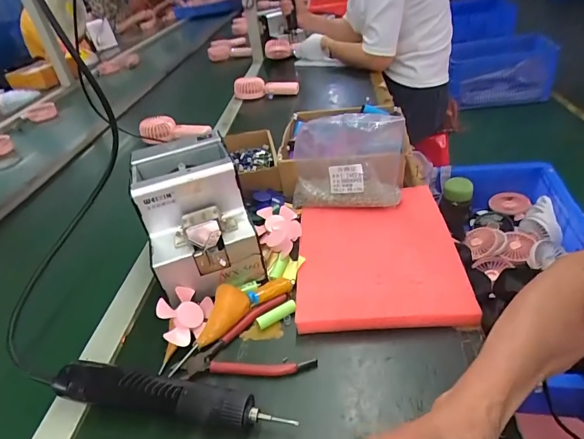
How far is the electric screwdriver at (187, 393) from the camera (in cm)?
36.9
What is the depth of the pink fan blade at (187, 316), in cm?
44.4
